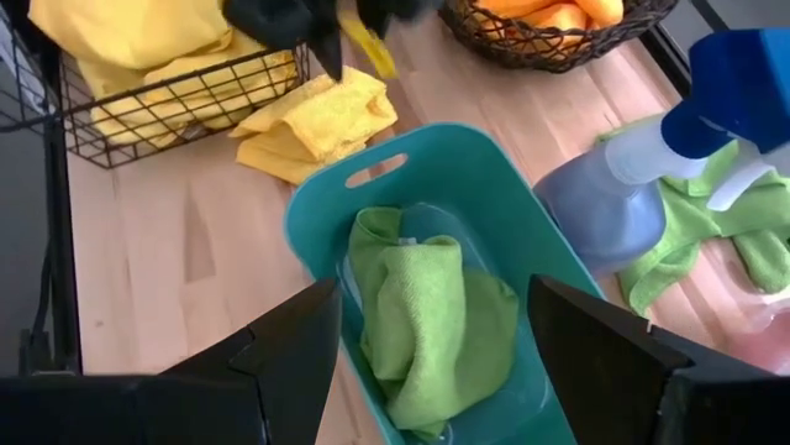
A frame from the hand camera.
Is the yellow towel @ (316, 125) farther right than the robot hand?
nope
Relative to the teal tub @ (459, 189), tell me if the yellow towel @ (316, 125) is right or left in the image.
left
Tell me whether the green towel @ (440, 309) needs to go down or up in the image to reach the yellow towel @ (316, 125).
up
